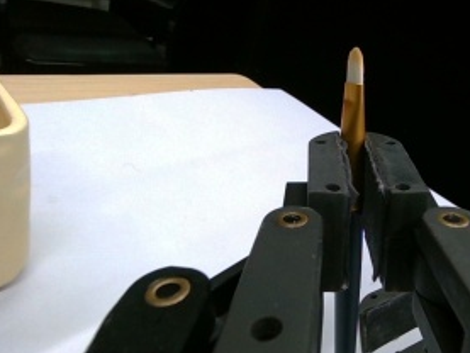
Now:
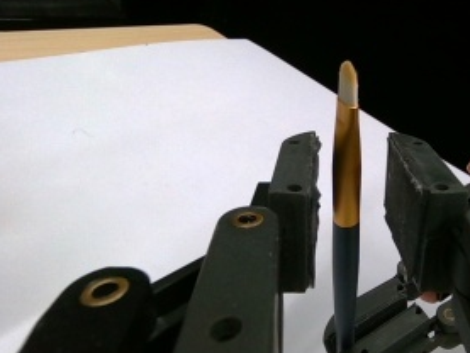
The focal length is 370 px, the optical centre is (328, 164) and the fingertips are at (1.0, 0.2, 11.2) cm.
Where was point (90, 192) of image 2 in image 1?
[135, 221]
